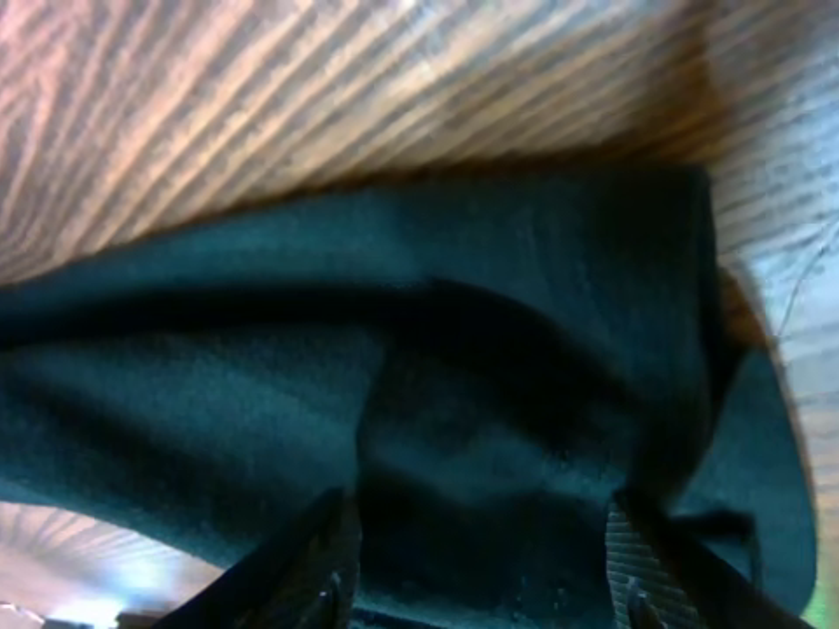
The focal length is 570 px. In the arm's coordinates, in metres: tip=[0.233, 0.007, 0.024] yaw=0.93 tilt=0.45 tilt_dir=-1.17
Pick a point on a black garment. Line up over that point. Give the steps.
Black garment: pixel (366, 352)
Spot straight below the gripper: (501, 435)
Error right in the picture ~ -0.028 m
Error up in the picture ~ 0.009 m
Picture right, in the arm's axes = (cos(yaw), sin(yaw)) = (cos(0.93), sin(0.93)) = (0.598, 0.802)
Picture up, in the arm's axes = (-sin(yaw), cos(yaw)) = (-0.802, 0.598)
Move = error right * picture right + error up * picture up = -0.028 * (0.598, 0.802) + 0.009 * (-0.802, 0.598) = (-0.024, -0.017) m
Target = tip + move = (0.233, 0.007) + (-0.024, -0.017) = (0.209, -0.010) m
Distance to move = sqrt((-0.024)**2 + (-0.017)**2) = 0.029 m
Lined up already (within 0.02 m)? 0.029 >= 0.02, so no
